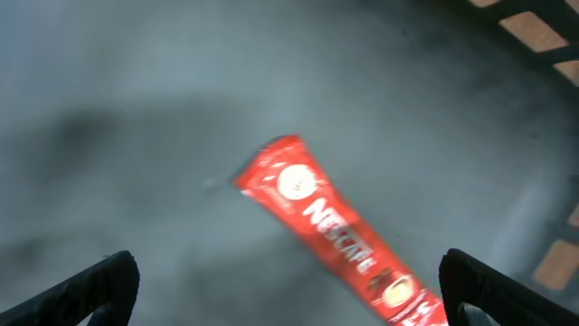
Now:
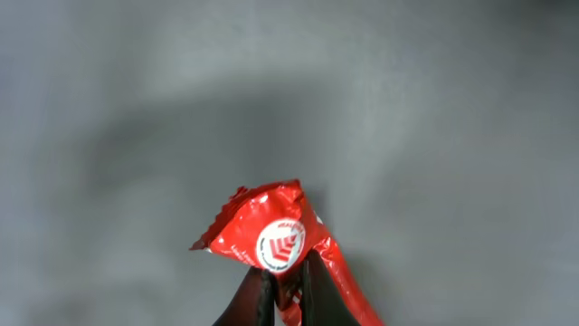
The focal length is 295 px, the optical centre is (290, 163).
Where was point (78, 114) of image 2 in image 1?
[57, 76]
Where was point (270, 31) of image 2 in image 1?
[229, 39]
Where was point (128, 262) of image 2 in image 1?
[83, 209]
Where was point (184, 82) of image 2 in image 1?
[156, 65]
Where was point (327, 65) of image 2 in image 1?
[267, 70]
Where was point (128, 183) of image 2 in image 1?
[94, 140]
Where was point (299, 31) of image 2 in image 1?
[250, 42]
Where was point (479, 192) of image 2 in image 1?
[364, 175]
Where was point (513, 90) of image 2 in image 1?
[389, 107]
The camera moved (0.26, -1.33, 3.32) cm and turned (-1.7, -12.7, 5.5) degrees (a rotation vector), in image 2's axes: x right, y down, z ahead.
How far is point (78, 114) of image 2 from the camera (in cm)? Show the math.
Match in image 1: (57, 76)
Lens distortion: small
Corrected for the turn = (57, 76) rotated by (1.7, 12.7, -5.5) degrees = (141, 96)
Parallax in x = 141 - 78 = 63 px
Pixels from centre = 141 - 290 = -149 px
Depth = (focal length * move right - pixels from centre * move ahead) / parallax = (295 * 0.26 - (-149) * 3.32) / 63 = (76.7 - (-494.68)) / 63 = 571.38 / 63 = 9.1 cm
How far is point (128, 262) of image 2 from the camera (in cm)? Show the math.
Match in image 1: (83, 209)
Lens distortion: small
Corrected for the turn = (83, 209) rotated by (1.7, 12.7, -5.5) degrees = (173, 210)
Parallax in y = 210 - 262 = -52 px
Pixels from centre = 210 - 163 = 47 px
Depth = (focal length * move down - pixels from centre * move ahead) / parallax = (295 * (-1.33) - 47 * 3.32) / (-52) = (-392.35 - 156.04) / (-52) = -548.39 / (-52) = 10.5 cm
